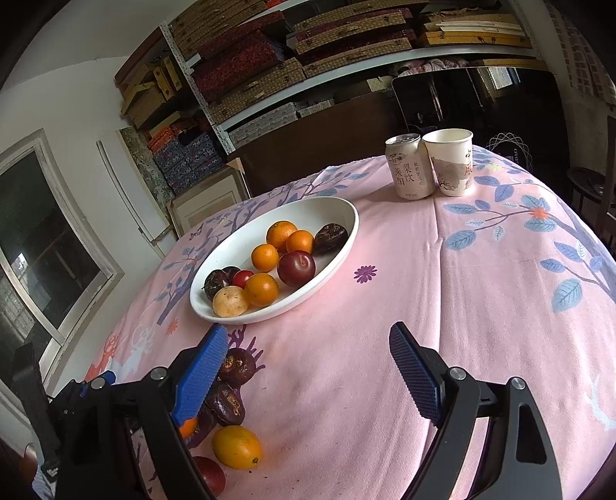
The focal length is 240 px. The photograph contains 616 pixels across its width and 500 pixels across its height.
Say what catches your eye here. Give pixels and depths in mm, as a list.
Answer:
- paper cup [451, 162]: 243 mm
- white oval plate [347, 215]: 310 mm
- drink can [408, 165]: 284 mm
- yellow-orange fruit [237, 446]: 122 mm

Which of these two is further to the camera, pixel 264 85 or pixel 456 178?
pixel 264 85

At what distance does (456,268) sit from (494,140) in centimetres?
105.0

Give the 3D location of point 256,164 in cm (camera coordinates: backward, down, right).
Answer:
(-116.1, -51.6, -28.0)

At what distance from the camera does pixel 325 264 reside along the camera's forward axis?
27.7cm

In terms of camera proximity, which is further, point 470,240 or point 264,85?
point 264,85

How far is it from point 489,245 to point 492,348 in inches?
4.42

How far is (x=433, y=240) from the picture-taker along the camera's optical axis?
0.237 m

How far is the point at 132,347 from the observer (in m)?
0.319

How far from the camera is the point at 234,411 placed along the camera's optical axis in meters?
0.154

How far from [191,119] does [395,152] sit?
173.5 centimetres

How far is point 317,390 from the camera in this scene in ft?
0.551

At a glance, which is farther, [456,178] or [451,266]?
[456,178]

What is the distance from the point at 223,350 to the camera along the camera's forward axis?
0.105 metres

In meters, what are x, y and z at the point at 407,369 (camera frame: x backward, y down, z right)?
(-0.087, 0.045, 0.041)

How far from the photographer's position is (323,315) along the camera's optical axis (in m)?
0.229

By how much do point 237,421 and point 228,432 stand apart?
2.0cm

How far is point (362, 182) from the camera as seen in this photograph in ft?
1.421
